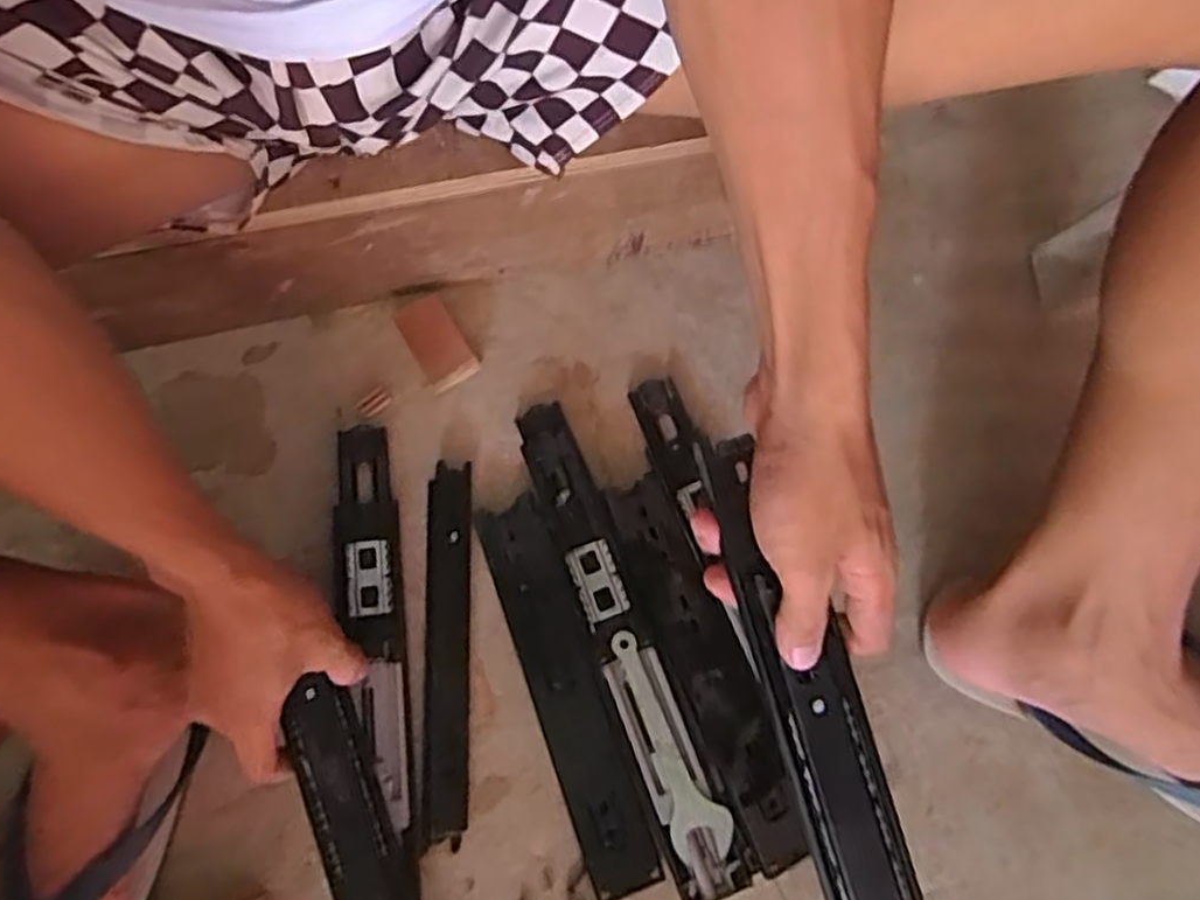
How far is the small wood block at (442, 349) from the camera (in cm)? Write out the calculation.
Opposite edges: (411, 297), (461, 382)
Actual size ≈ 7.2 cm
Size in the image = sqrt((461 - 411)^2 + (382 - 297)^2) = 99 px
Focal length ≈ 850 px
Depth = focal length * actual size / size in the image = 850 * 7.2 / 99 = 61.8 cm
